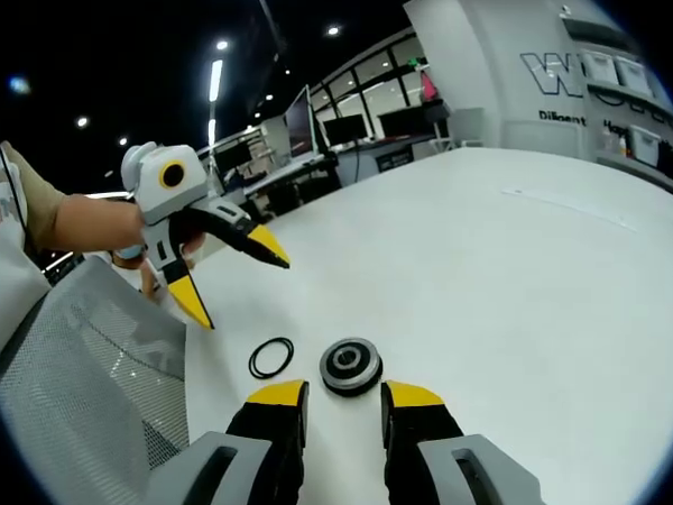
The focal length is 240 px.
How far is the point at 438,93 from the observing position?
1.80 meters

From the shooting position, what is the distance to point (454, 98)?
1.73 meters

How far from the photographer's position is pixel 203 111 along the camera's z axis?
2914 millimetres

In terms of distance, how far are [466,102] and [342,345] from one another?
2.42 metres

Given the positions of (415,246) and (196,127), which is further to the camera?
(196,127)

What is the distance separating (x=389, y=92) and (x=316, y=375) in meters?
3.70

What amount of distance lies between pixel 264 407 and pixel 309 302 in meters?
0.18

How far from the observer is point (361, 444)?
0.11 metres

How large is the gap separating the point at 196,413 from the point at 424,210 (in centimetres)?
41.8

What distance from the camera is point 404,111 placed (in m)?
2.50

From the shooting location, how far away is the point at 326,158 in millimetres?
701

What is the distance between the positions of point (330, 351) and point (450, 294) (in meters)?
0.12

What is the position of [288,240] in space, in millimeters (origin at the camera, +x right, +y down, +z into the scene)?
(-90, -23, 443)

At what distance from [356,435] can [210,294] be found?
0.33m

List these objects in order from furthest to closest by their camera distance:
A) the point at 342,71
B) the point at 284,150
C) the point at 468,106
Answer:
the point at 284,150 > the point at 342,71 > the point at 468,106

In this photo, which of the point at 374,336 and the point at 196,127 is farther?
the point at 196,127

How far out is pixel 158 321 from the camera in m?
0.26

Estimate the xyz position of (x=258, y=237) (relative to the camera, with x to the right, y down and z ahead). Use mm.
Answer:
(-70, -14, 205)

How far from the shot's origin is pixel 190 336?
260mm

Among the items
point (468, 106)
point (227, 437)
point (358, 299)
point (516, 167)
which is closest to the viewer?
point (227, 437)

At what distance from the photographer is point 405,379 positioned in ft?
0.46

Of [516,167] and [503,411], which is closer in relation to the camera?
[503,411]

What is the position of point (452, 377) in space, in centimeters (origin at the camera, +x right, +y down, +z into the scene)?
(7.7, 8.2, 12.8)
